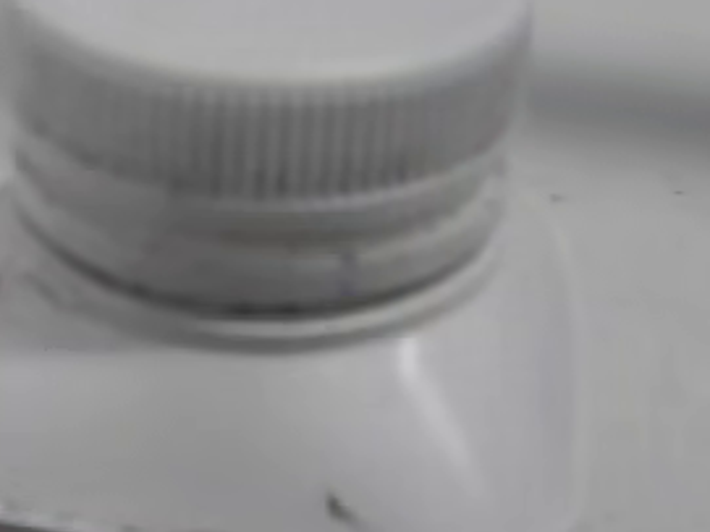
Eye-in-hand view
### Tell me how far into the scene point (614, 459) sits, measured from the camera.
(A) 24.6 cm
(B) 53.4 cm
(A) 24.6 cm

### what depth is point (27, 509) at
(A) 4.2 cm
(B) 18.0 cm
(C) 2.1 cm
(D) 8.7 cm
(D) 8.7 cm

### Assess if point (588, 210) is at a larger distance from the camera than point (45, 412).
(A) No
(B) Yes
(B) Yes

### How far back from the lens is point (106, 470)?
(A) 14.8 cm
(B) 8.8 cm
(B) 8.8 cm

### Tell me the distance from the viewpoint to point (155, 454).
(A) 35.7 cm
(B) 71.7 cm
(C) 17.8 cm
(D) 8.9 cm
(D) 8.9 cm

